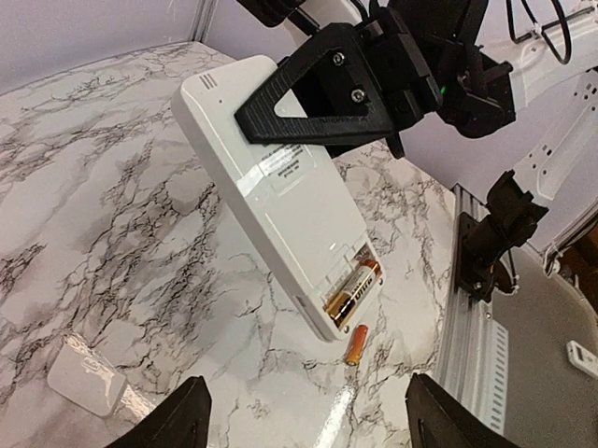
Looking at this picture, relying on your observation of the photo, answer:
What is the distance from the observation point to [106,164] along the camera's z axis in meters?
0.306

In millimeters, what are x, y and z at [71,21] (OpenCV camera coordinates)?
(-405, -364, 358)

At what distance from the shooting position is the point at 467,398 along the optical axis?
285 millimetres

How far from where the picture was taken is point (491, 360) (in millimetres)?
333

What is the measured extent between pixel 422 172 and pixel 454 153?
90mm

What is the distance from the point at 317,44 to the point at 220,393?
0.776 feet

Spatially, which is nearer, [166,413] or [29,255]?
[166,413]

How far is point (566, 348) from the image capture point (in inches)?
16.32

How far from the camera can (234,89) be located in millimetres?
119

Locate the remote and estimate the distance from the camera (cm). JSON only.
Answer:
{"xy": [280, 224], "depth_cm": 12.8}

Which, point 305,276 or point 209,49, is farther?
point 209,49

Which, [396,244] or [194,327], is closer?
[194,327]

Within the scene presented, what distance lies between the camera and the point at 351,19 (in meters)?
0.157

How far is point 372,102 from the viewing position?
146 mm

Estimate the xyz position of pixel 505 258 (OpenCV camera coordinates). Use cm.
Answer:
(37.6, 5.1, 50.7)

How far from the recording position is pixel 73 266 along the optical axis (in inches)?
8.75

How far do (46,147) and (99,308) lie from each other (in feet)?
0.752

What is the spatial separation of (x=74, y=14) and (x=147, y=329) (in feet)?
1.789

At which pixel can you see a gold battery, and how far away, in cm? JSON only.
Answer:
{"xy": [353, 291], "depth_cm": 15.2}

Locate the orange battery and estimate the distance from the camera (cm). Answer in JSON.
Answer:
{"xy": [355, 343], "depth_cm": 27.8}
